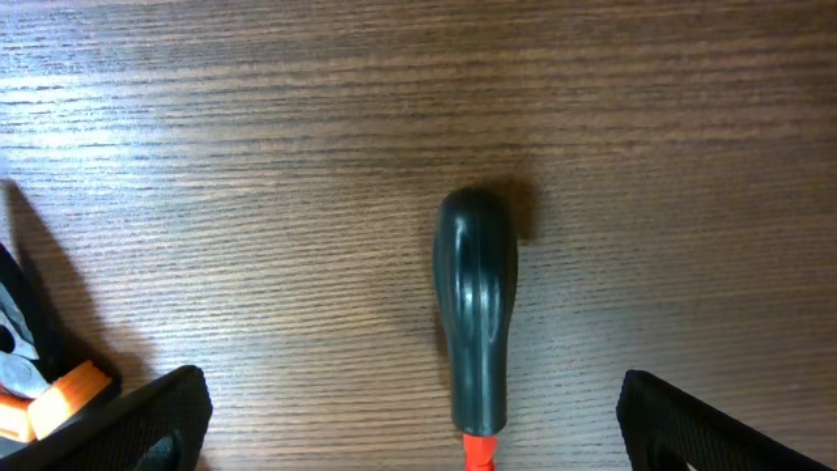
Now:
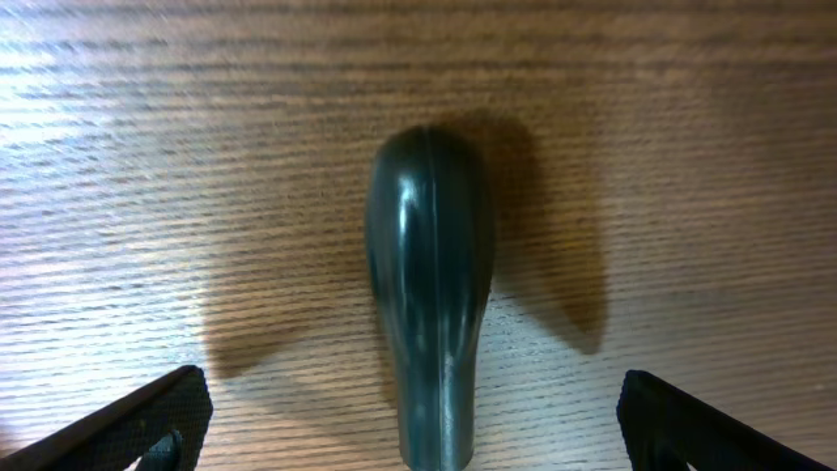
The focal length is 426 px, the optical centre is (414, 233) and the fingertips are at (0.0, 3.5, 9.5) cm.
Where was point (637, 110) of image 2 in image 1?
[616, 173]
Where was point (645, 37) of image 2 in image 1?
[616, 126]
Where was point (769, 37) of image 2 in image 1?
[704, 123]
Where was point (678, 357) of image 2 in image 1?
[666, 356]
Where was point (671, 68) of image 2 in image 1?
[637, 145]
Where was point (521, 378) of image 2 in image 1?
[543, 369]
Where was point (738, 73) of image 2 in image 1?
[685, 147]
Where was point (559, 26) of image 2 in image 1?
[558, 121]
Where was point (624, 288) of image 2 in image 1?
[618, 299]
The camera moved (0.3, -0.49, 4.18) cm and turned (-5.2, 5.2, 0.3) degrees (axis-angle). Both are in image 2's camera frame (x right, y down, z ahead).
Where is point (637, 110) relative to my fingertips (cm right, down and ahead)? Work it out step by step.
In image 1: (616, 173)
Lens distortion: small
Corrected for the turn = (616, 173) rotated by (5.2, -5.2, -0.3) degrees = (573, 135)
Parallax in x = 573 − 637 = -64 px
Pixels from centre = 573 − 414 = 159 px
Depth = (focal length × move right − pixels from centre × move ahead) ÷ parallax = (426 × 0.3 − 159 × 4.18) ÷ (-64) = (127.8 − 664.62) ÷ (-64) = -536.82 ÷ (-64) = 8.4 cm
Right of the camera = (x − centre x) × depth ÷ focal length = (637 − 414) × 8.4 ÷ 426 = 4.4 cm
Down from the camera = (y − centre y) × depth ÷ focal length = (110 − 233) × 8.4 ÷ 426 = -2.4 cm
Offset = (right, down, depth) − fingertips = (4.4, -2.4, 8.4) − (0.0, 3.5, 9.5) = (4.4, -5.9, -1.1) cm
Would the fingertips close on that exact spot? no
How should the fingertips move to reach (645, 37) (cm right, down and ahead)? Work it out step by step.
In image 1: (616, 126)
Lens distortion: small
Corrected for the turn = (616, 126) rotated by (5.2, -5.2, -0.3) degrees = (574, 88)
Parallax in x = 574 − 645 = -71 px
Pixels from centre = 574 − 414 = 160 px
Depth = (focal length × move right − pixels from centre × move ahead) ÷ parallax = (426 × 0.3 − 160 × 4.18) ÷ (-71) = (127.8 − 668.8) ÷ (-71) = -541 ÷ (-71) = 7.6 cm
Right of the camera = (x − centre x) × depth ÷ focal length = (645 − 414) × 7.6 ÷ 426 = 4.1 cm
Down from the camera = (y − centre y) × depth ÷ focal length = (37 − 233) × 7.6 ÷ 426 = -3.5 cm
Offset = (right, down, depth) − fingertips = (4.1, -3.5, 7.6) − (0.0, 3.5, 9.5) = (4.1, -7.0, -1.9) cm
Would the fingertips close on that exact spot? no
